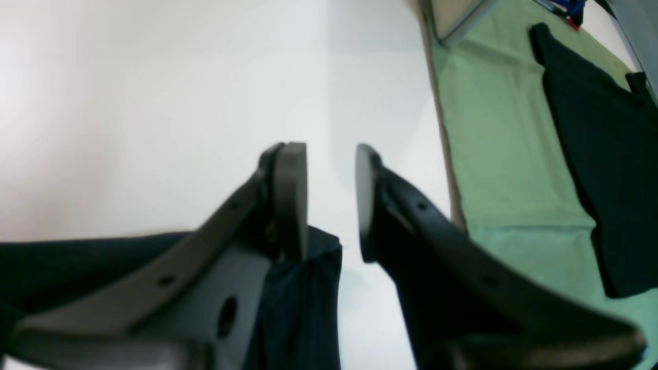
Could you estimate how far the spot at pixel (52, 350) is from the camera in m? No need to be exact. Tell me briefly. It's roughly 0.04 metres from the lens.
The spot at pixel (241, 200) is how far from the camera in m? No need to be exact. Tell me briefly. Depth: 0.08 metres.
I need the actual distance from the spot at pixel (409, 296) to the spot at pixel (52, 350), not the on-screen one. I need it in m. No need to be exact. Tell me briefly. 0.08 metres or so.
